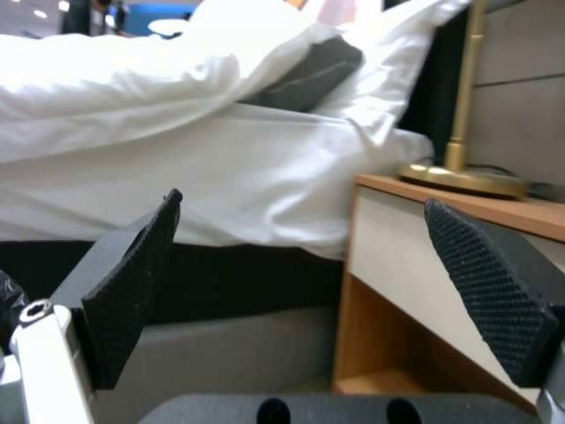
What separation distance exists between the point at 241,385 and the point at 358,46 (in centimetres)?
64.4

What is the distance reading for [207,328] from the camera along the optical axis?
54.2cm

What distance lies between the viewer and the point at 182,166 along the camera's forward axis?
1.540ft

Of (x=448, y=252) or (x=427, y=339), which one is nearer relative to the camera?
(x=448, y=252)

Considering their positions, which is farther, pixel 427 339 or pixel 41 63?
pixel 427 339

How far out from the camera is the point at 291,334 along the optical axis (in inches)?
25.49

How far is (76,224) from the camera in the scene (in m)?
0.418

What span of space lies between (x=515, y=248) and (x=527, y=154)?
0.628m

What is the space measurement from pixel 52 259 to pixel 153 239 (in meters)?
0.452

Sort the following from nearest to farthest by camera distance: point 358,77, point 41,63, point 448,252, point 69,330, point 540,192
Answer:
1. point 69,330
2. point 448,252
3. point 41,63
4. point 540,192
5. point 358,77

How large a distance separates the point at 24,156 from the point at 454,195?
59.4cm

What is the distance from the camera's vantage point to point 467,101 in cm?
51.7

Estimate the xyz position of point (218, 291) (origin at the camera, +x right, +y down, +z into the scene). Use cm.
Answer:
(-12.4, 11.3, 54.6)

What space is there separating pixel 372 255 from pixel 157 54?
436 mm

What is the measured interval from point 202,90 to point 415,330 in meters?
0.635

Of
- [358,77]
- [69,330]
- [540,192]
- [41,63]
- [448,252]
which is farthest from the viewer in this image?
[358,77]

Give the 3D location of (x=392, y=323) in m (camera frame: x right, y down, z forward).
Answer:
(0.253, 0.192, 0.664)

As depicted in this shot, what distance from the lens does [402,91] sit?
0.664m

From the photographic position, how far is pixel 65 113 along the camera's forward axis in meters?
0.376

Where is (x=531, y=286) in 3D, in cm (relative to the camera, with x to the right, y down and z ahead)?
(6.4, 1.4, 7.3)

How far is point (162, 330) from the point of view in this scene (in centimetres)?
50.9

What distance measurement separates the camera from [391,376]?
0.653 meters
